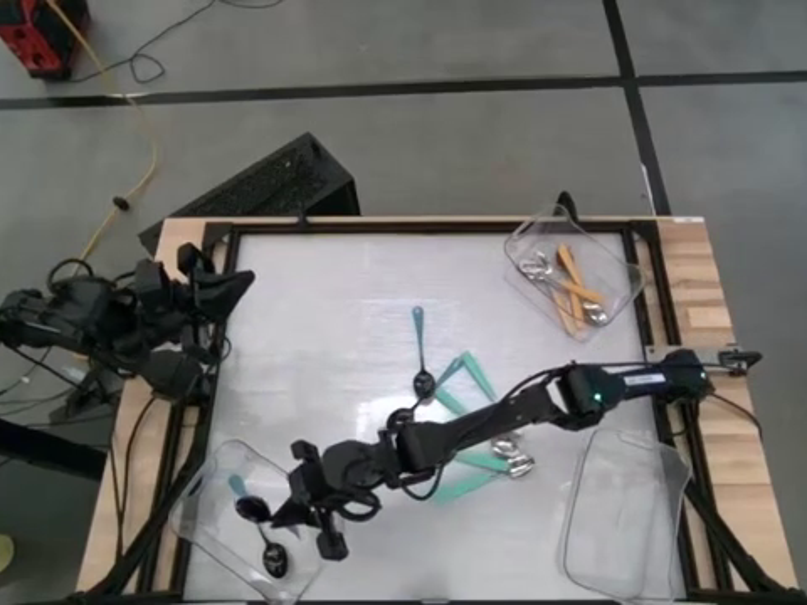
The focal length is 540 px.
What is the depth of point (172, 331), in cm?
70.3
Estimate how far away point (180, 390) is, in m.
0.907
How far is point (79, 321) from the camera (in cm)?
63.9
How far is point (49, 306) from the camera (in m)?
0.774
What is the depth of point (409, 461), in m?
0.745
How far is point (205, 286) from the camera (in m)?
0.708
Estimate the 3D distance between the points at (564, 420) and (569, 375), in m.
0.067
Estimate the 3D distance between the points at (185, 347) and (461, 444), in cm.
37.9
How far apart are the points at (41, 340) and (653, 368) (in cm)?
99.4
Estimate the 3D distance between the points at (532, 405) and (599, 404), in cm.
10.4
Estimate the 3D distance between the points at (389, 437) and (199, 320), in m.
0.299
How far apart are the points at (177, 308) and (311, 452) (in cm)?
29.8
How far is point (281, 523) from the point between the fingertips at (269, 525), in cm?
2.8
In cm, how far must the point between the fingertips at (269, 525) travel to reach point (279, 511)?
2.8
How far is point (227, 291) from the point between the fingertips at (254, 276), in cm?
3.9
